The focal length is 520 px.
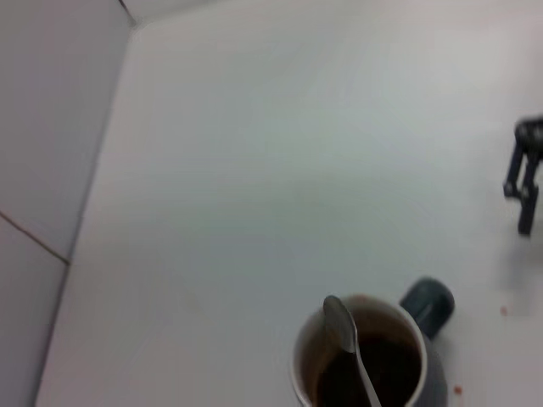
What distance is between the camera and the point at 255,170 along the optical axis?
515 mm

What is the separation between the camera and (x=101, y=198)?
56.5 centimetres

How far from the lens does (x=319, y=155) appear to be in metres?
0.498

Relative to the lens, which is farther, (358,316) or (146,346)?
(146,346)

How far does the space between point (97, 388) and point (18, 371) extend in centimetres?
6.9

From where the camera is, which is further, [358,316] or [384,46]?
[384,46]

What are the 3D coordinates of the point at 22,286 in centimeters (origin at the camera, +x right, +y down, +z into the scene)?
(-21.4, 7.1, 46.0)

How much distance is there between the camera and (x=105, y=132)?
62.8 cm

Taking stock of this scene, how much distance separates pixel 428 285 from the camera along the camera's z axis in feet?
1.067

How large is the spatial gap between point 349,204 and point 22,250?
295mm

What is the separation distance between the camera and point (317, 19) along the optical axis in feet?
2.036

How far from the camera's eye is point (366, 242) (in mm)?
429

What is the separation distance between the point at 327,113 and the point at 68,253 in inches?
11.79

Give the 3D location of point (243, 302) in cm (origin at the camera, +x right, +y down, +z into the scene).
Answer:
(-1.9, 8.2, 43.6)

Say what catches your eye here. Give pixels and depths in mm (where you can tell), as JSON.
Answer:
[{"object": "cup", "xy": [365, 365], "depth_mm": 362}, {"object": "spoon", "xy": [348, 343]}]

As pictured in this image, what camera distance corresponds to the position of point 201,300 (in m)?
0.451

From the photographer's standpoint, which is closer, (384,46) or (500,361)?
(500,361)

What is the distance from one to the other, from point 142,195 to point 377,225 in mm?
253
